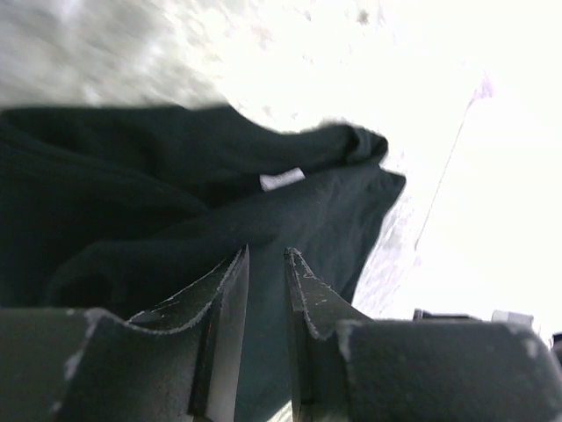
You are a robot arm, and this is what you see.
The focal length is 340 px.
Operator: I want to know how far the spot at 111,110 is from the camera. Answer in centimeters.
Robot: Roughly 13.0 cm from the viewpoint.
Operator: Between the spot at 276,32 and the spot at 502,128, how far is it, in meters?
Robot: I'd say 0.509 m.
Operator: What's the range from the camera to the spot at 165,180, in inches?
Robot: The camera is 6.0 in from the spot at 165,180.
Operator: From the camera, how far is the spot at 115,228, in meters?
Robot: I'd say 0.139 m.
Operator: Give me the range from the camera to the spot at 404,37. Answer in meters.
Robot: Maybe 0.300 m.
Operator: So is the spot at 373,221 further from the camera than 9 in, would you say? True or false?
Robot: True
